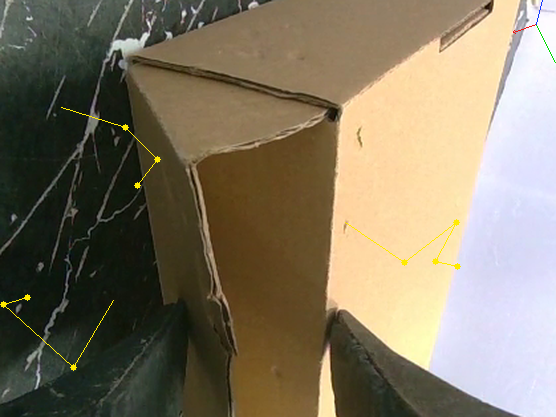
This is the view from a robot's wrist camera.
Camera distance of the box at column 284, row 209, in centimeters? 12.4
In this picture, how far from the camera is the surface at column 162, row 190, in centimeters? 12.8
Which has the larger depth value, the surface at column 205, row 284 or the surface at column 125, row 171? surface at column 125, row 171
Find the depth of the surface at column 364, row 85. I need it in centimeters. 11.8
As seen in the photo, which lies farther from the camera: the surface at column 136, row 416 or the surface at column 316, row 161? surface at column 316, row 161
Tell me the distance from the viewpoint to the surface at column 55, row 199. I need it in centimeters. 12.5
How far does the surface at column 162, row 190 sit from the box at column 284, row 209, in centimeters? 3.1
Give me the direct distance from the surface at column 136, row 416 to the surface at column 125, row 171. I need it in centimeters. 7.5
